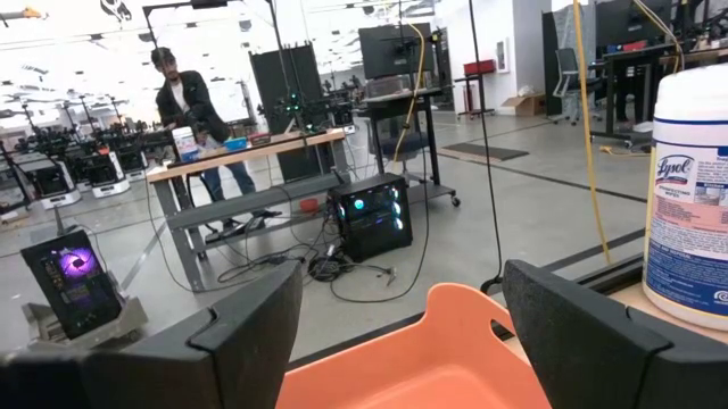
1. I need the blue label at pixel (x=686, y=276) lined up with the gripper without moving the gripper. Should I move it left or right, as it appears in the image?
left
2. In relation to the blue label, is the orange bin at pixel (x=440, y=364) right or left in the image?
left
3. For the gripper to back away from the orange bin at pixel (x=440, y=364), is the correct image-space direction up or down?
up
